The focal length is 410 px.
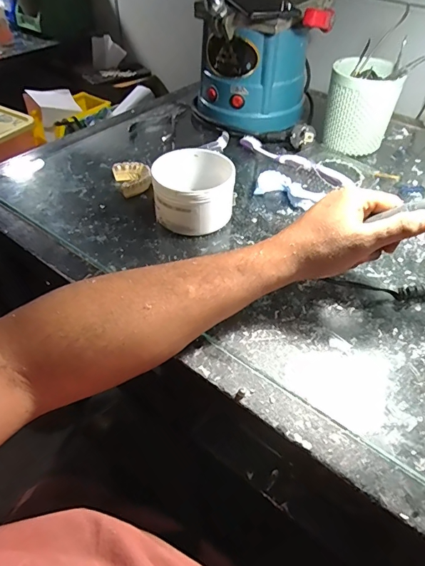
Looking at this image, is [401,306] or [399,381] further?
[401,306]

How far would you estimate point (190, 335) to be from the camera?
34.1cm

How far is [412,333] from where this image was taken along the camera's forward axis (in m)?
0.376

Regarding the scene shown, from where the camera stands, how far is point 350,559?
1.207 ft

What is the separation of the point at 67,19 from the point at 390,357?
116.9 cm

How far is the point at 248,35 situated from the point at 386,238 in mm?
381

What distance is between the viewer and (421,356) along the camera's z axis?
358mm

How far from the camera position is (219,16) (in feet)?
1.701

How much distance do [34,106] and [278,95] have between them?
0.593 m

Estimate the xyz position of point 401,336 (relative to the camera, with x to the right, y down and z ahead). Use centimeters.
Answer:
(17.2, 4.9, 37.2)

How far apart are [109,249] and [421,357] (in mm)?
324

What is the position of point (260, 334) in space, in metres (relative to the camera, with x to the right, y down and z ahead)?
(0.043, 0.047, 0.370)

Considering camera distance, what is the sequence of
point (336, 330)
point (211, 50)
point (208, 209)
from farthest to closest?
1. point (211, 50)
2. point (208, 209)
3. point (336, 330)

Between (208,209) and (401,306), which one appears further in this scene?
(208,209)

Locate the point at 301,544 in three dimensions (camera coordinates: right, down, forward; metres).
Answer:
(0.083, 0.242, 0.380)

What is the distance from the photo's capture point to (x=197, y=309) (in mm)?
331

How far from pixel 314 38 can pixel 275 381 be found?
65.2 centimetres

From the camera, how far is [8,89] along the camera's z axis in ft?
3.256

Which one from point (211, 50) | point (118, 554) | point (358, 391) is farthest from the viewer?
point (211, 50)

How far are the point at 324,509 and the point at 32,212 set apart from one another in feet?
1.475

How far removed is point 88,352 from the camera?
1.000 ft

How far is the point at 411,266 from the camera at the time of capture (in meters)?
0.438

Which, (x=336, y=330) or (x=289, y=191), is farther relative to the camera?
(x=289, y=191)
